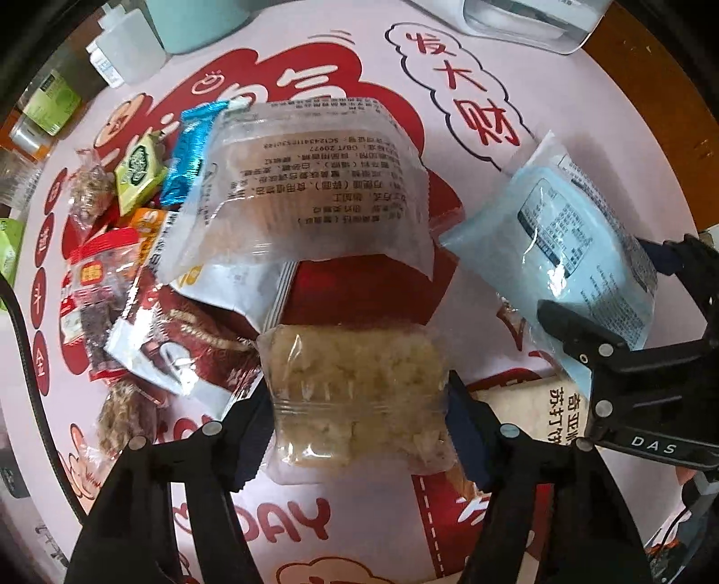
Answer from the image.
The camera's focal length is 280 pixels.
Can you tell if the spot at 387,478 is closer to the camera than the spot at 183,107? yes
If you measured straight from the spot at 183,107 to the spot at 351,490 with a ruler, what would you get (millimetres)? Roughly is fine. About 300 millimeters apart.
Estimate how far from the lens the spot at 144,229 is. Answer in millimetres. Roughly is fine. Depth: 114 millimeters.
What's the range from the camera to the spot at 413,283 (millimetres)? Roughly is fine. 133 millimeters from the camera.
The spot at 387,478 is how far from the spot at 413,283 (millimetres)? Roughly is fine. My estimate is 100 millimeters.
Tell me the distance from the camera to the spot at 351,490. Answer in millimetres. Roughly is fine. Somewhere near 119 millimeters.
